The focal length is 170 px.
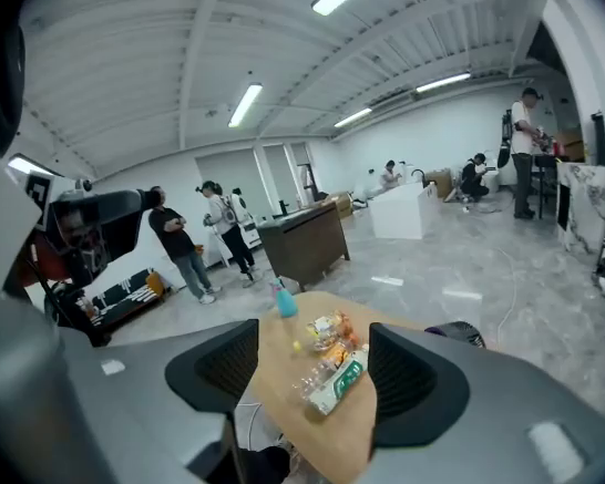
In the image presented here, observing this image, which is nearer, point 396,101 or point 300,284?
point 300,284

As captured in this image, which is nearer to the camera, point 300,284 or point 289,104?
point 300,284

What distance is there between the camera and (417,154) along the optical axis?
3647 millimetres

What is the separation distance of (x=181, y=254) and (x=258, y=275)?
3.606ft

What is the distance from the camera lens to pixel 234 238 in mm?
2268

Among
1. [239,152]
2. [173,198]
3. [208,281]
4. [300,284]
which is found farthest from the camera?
[239,152]

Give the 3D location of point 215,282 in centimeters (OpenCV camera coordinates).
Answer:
(-151.2, 70.6, 271.3)

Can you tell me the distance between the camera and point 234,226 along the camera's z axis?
222.2 cm

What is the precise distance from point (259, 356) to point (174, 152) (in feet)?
12.919

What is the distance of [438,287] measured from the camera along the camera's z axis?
1032 mm

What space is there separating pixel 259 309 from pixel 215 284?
57.99 inches

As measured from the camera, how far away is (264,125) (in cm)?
335.2

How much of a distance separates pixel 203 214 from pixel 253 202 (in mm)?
1225

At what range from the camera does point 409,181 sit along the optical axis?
3.956 m

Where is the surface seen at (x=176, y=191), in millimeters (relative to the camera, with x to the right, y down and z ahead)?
(-2612, -1039, 2975)

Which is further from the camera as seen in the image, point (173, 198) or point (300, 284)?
point (173, 198)

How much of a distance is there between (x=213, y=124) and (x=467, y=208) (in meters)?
4.875

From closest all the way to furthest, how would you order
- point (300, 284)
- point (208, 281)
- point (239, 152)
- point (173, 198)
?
point (300, 284), point (208, 281), point (173, 198), point (239, 152)

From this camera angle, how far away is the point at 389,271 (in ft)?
4.830

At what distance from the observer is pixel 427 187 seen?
1993 mm

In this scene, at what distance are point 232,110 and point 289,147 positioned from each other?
2270 mm

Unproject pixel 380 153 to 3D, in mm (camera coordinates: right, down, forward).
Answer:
(2367, -2747, 4453)

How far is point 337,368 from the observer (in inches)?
15.48
